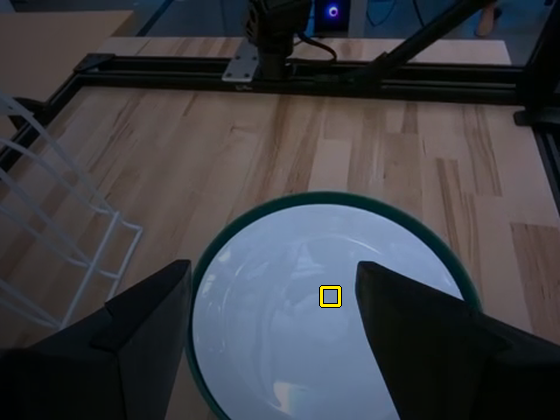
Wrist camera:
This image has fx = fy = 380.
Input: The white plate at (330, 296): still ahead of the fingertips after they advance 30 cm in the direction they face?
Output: no
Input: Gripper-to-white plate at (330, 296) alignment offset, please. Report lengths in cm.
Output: Go 7.6 cm right and 14.2 cm down.
